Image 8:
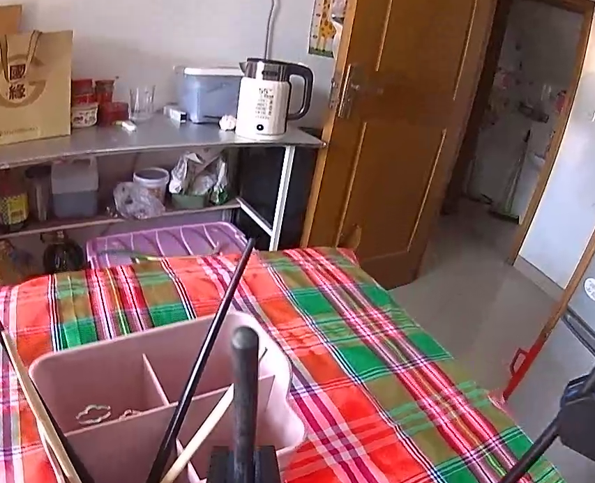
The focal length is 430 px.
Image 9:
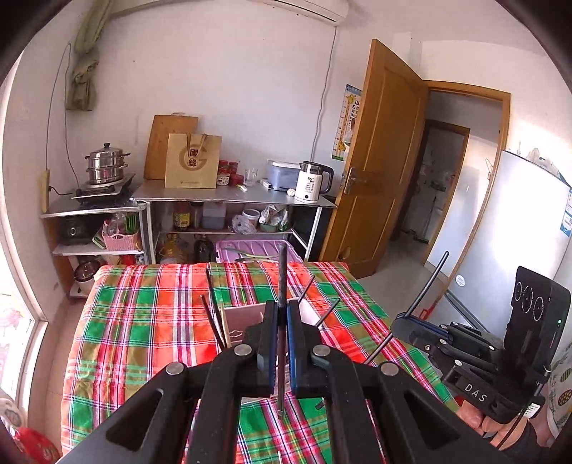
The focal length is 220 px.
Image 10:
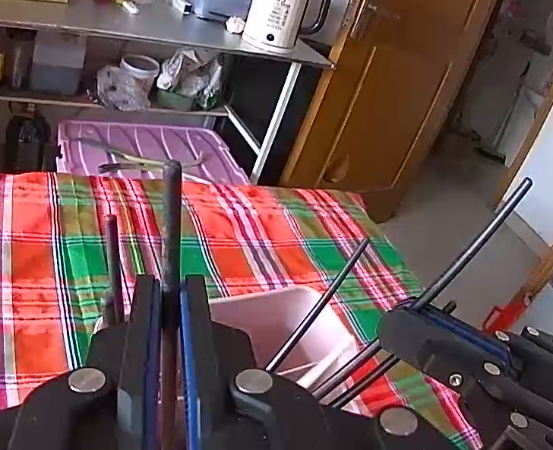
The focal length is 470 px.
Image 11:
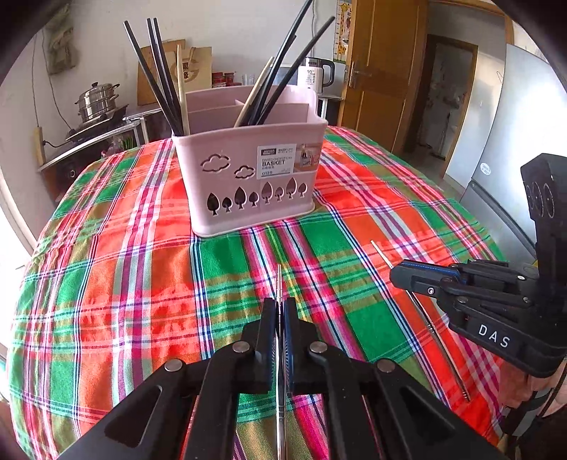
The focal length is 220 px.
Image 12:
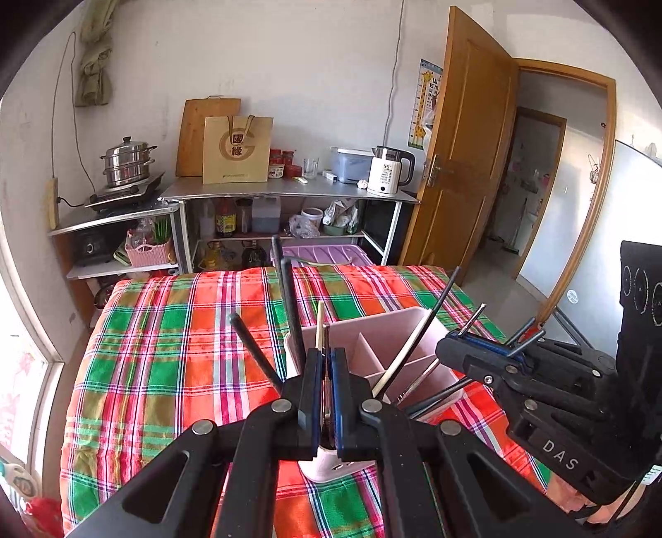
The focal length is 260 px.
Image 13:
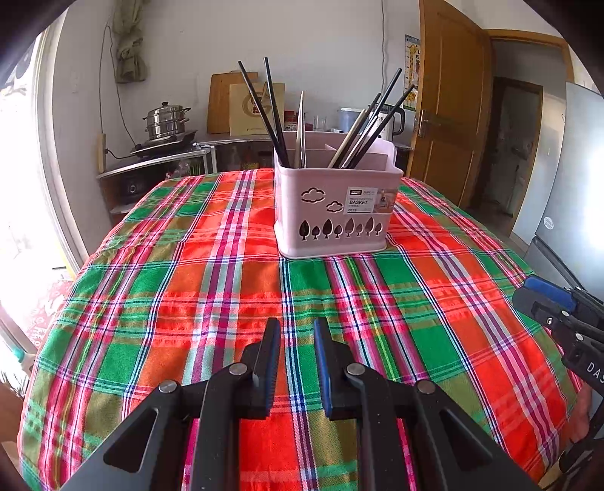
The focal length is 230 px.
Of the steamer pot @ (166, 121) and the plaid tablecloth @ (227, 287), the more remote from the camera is the steamer pot.
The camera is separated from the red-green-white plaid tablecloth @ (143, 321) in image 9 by thirty-eight centimetres.
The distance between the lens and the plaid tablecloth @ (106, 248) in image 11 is nineteen centimetres.
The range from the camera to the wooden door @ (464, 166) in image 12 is one hundred twenty centimetres.
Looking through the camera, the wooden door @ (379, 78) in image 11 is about one hundred centimetres away.
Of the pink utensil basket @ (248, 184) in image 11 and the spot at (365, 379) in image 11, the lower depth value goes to the spot at (365, 379) in image 11.
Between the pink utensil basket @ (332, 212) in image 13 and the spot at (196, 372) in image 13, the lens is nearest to the spot at (196, 372) in image 13.
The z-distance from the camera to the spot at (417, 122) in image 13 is one hundred six centimetres.
